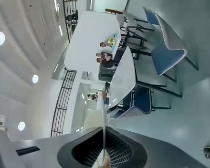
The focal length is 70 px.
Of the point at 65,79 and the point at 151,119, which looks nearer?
the point at 151,119

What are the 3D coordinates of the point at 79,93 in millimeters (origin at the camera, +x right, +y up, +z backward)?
(-1874, -697, -5074)

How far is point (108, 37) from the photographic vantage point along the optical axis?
117.16 inches

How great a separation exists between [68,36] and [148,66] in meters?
5.590

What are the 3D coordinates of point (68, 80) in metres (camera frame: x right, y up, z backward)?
(-2.666, 0.267, -5.037)

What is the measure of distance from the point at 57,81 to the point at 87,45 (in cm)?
350.2

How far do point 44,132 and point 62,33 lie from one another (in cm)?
885.0

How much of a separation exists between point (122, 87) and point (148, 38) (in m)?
1.546

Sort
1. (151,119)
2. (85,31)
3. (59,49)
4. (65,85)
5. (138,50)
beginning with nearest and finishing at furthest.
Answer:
(138,50)
(151,119)
(85,31)
(65,85)
(59,49)

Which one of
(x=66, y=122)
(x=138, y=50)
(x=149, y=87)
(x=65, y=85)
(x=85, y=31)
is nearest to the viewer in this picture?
(x=149, y=87)

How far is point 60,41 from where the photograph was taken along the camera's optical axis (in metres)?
6.754

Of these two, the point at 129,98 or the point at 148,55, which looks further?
the point at 129,98

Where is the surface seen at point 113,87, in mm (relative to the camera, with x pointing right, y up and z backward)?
(166, -57, -1349)

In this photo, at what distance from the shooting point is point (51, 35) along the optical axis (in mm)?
5078

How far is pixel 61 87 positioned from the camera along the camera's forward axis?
468.0 centimetres

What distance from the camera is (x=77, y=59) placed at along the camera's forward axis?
171.71 inches

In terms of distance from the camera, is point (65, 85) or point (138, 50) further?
point (65, 85)

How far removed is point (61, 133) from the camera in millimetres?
3349

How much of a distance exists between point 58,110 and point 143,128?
474.9 centimetres

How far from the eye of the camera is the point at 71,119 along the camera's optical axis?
377.8 cm

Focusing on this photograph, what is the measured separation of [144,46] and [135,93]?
1.370m

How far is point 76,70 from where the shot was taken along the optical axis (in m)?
5.305

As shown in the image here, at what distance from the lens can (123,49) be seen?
112.26 inches
